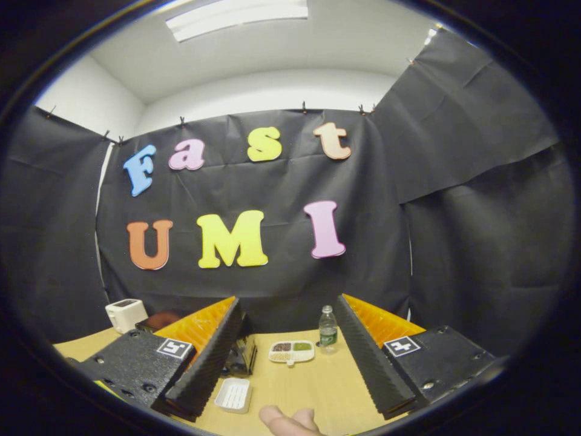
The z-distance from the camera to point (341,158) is 42.1 in.
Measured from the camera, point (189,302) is 31.1 in away.
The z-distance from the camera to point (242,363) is 15.4 in.
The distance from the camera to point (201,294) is 32.5 in.
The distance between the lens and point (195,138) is 42.4 in.
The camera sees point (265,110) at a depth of 46.1 in.
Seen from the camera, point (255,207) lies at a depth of 39.4 in.
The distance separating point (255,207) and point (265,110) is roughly 32.0 in.
